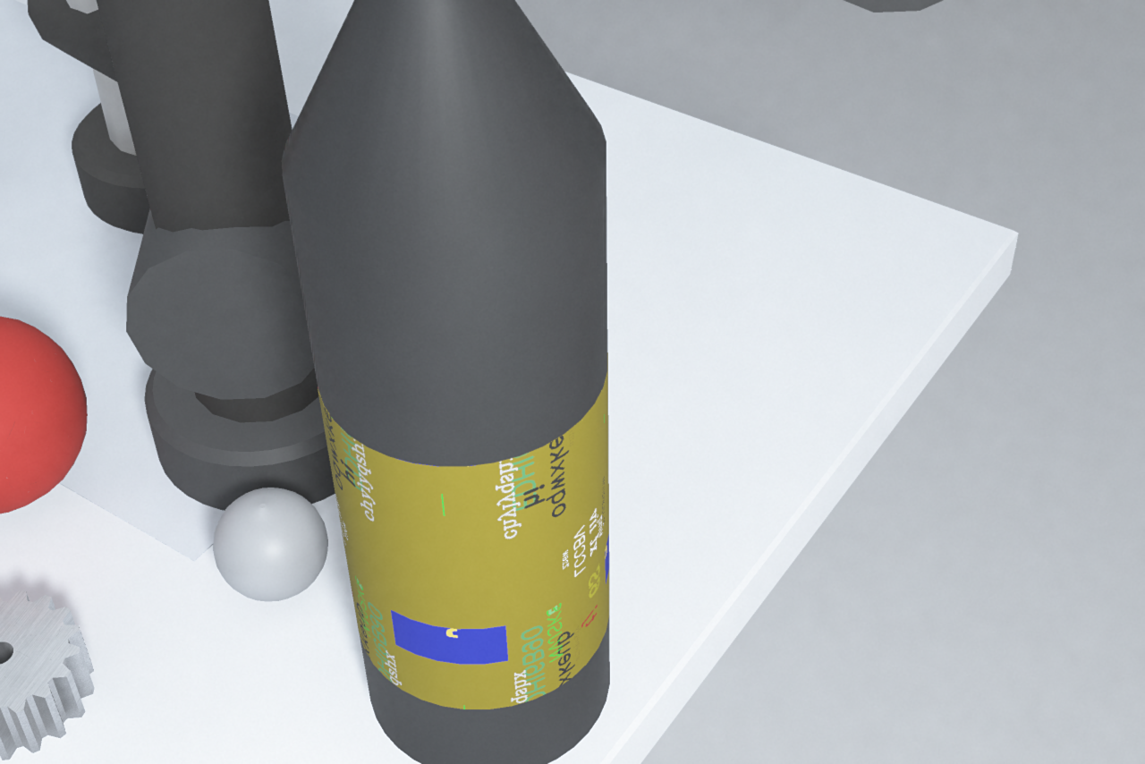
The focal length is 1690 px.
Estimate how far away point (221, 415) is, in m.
0.666
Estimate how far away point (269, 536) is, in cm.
61.5
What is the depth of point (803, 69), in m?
2.207
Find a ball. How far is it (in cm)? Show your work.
Location: (270, 544)
Opposite edges: (213, 544), (327, 544)
Size in the image = 327 - 213 = 114 px
True size ≈ 4.2 cm
Depth = focal length · true size / size in the image = 1690 · 4.2 / 114 = 62.3 cm
